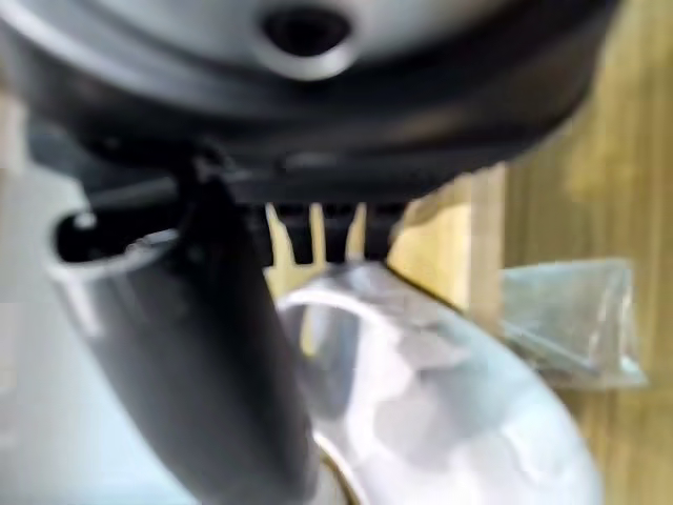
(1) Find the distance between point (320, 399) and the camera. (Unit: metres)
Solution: approximately 0.139 m
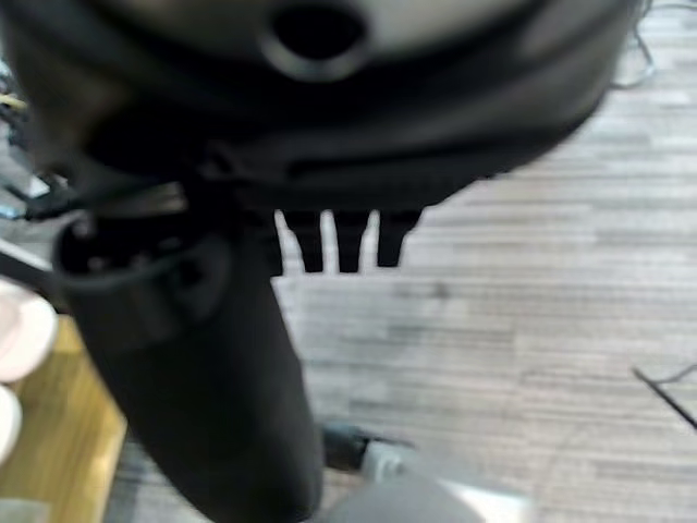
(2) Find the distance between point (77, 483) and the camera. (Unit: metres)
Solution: approximately 0.471 m
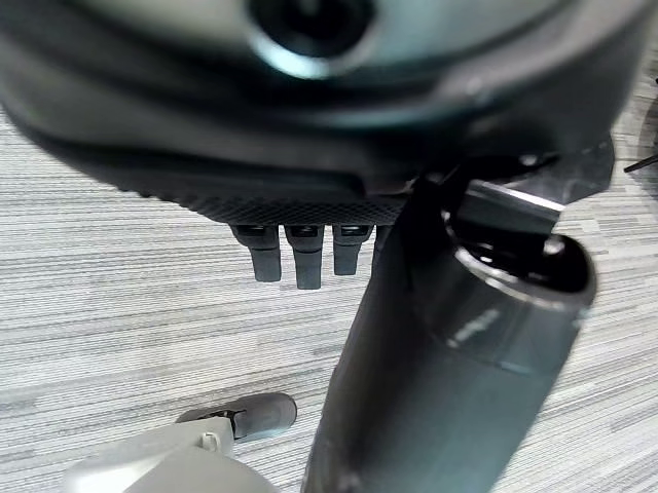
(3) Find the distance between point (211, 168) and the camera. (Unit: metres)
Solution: approximately 0.061 m
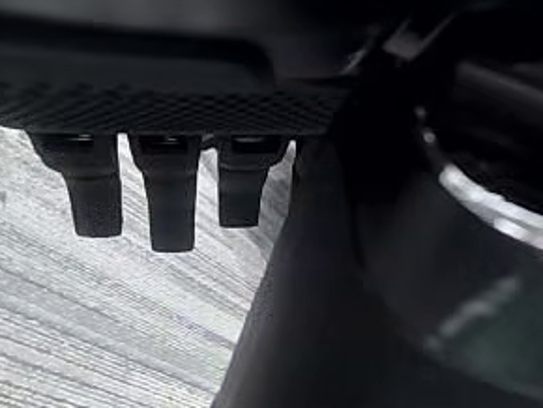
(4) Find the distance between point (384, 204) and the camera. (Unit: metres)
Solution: approximately 0.063 m
